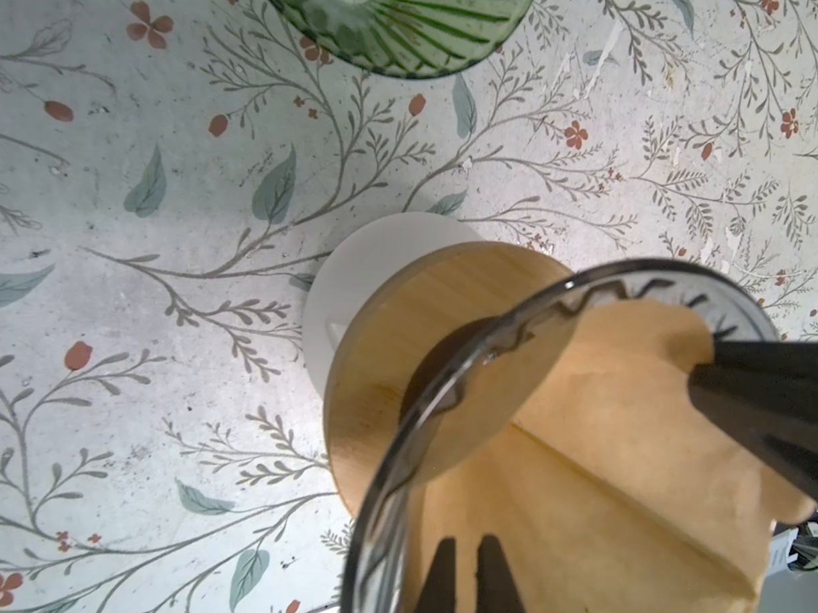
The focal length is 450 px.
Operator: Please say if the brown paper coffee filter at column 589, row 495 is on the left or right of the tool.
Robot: right
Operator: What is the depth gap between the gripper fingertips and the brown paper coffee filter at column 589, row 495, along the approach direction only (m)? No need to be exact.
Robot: 0.03
